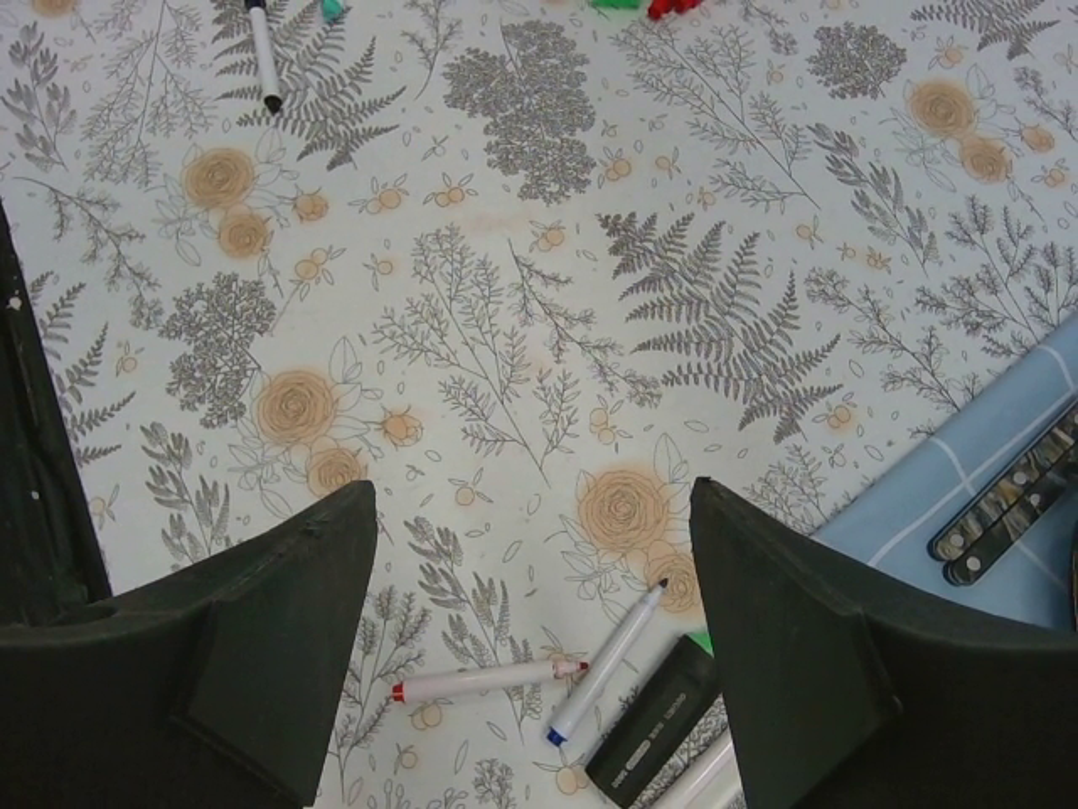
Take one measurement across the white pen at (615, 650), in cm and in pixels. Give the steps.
Real span ≈ 8.6 cm
Endpoints: (551, 740), (666, 580)
Span in pixels = √((666 - 551)² + (740 - 580)²) = 197 px
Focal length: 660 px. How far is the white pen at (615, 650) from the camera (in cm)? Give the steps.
Depth = focal length × real span / span in pixels = 660 × 8.6 / 197 = 28.8 cm
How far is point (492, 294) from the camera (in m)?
0.352
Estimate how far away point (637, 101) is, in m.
0.390
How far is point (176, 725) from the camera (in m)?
0.069
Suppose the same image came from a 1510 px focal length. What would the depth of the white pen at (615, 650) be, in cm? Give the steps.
Depth = focal length × real span / span in pixels = 1510 × 8.6 / 197 = 65.9 cm
